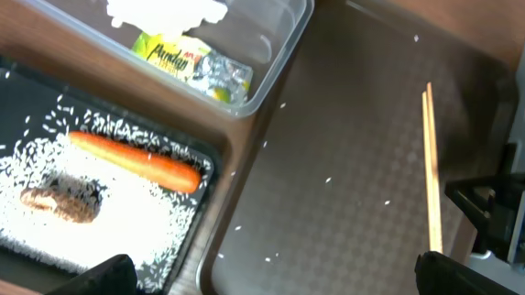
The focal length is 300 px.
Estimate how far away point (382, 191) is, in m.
0.36
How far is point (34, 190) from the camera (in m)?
0.29
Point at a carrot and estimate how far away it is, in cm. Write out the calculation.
Position in the image: (166, 171)
Edges: (71, 141), (199, 183)
Span in pixels = sqrt((199 - 71)^2 + (183 - 141)^2) = 135 px
Actual span ≈ 13.7 cm
Depth = focal length * actual span / span in pixels = 300 * 13.7 / 135 = 30.4 cm
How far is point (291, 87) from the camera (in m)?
0.35
